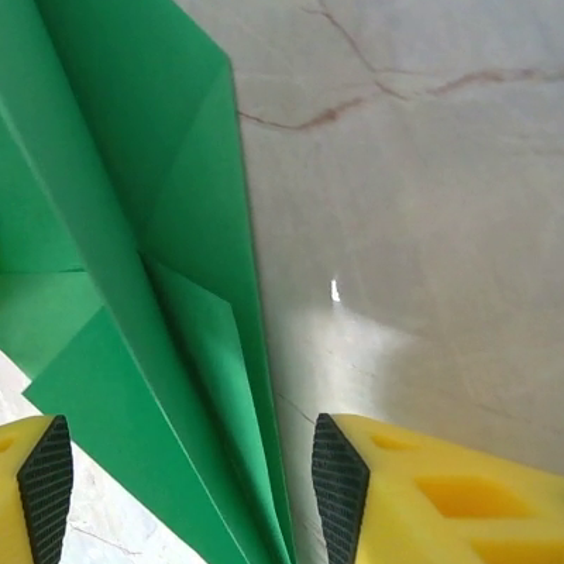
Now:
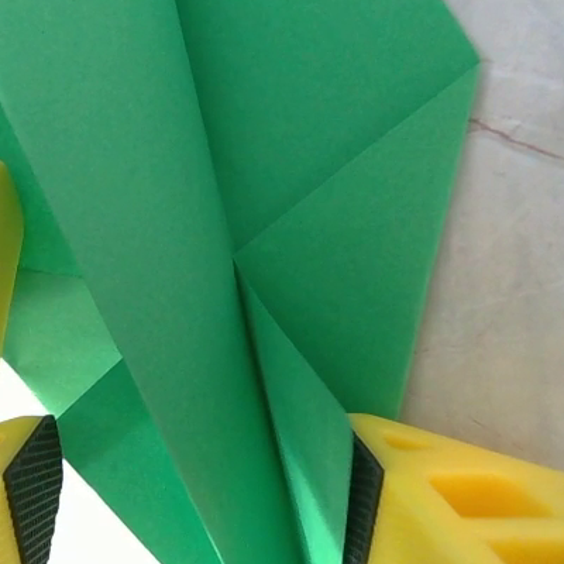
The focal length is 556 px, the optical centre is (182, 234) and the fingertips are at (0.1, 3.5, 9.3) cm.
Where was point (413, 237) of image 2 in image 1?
[231, 202]
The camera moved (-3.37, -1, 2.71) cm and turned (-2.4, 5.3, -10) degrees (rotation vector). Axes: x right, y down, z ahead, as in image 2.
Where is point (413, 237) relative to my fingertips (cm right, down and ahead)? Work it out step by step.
Match in image 1: (231, 202)
Lens distortion: small
Without the rotation = (231, 202) rotated by (2.4, -5.3, 10) degrees = (187, 183)
Parallax in x = 187 - 413 = -226 px
Pixels from centre = 187 - 182 = 5 px
Depth = (focal length × move right - pixels from centre × move ahead) / parallax = (556 × (-3.37) - 5 × 2.71) / (-226) = (-1873.72 - 13.55) / (-226) = -1887.27 / (-226) = 8.4 cm
Right of the camera = (x - centre x) × depth / focal length = (413 - 182) × 8.4 / 556 = 3.5 cm
Down from the camera = (y - centre y) × depth / focal length = (237 - 234) × 8.4 / 556 = 0.0 cm
From the fingertips = (right, down, depth) - fingertips = (3.5, 0.0, 8.4) - (0.1, 3.5, 9.3) = (3.4, -3.5, -0.9) cm
Would the fingertips close on that exact spot? no
